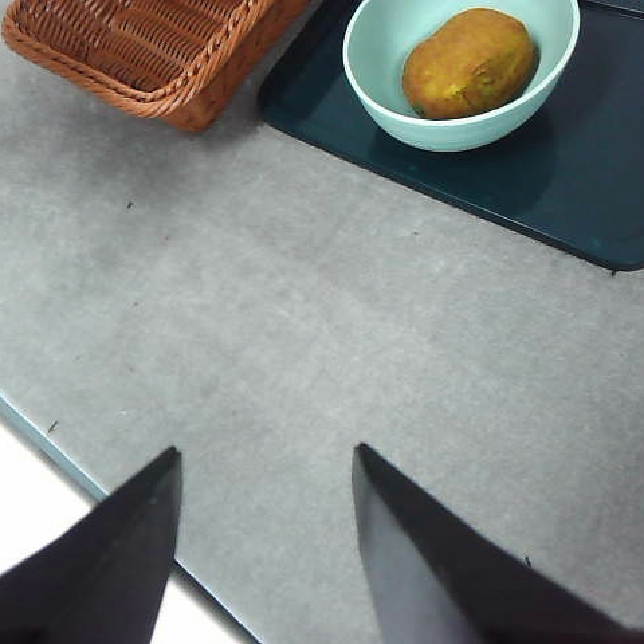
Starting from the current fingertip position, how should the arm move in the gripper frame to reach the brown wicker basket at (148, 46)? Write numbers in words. Left: three inches, up: four inches and forward: sixteen inches.
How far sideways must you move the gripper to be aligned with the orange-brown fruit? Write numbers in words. Right: four inches.
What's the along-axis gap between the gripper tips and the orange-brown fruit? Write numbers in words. Ten inches.
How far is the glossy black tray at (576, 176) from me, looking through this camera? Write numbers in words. Thirteen inches.
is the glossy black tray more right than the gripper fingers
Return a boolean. True
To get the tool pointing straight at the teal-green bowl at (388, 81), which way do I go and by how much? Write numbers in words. Right: three inches and up: three inches.
